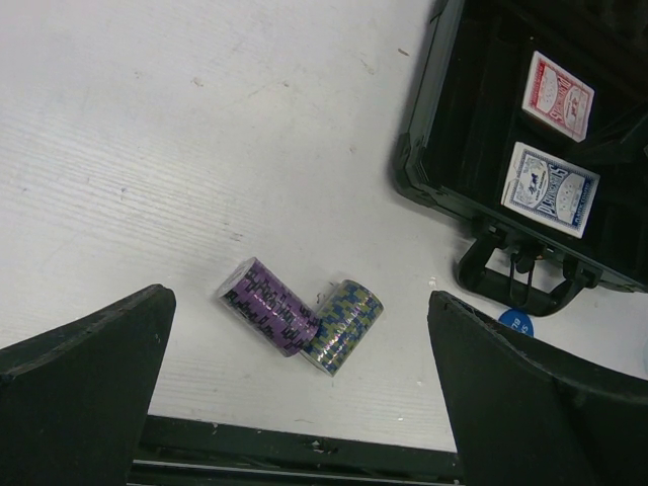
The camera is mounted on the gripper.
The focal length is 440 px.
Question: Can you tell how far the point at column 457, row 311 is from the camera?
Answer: 5 inches

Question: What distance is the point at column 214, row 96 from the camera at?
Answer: 13 inches

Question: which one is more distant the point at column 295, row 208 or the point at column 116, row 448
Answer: The point at column 295, row 208

